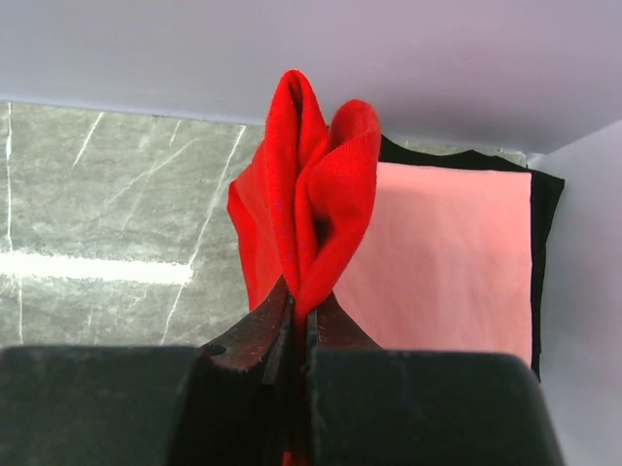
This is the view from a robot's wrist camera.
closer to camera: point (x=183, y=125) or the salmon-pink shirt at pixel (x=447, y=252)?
The nearer one is the salmon-pink shirt at pixel (x=447, y=252).

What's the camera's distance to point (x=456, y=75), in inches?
Maybe 12 in.

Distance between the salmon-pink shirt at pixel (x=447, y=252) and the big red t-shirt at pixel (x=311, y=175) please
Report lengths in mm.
Roughly 267 mm.

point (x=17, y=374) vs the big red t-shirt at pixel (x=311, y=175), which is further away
My answer is the big red t-shirt at pixel (x=311, y=175).

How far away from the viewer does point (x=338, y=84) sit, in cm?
Approximately 34 cm.

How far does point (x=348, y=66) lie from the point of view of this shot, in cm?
Roughly 31 cm from the viewpoint.

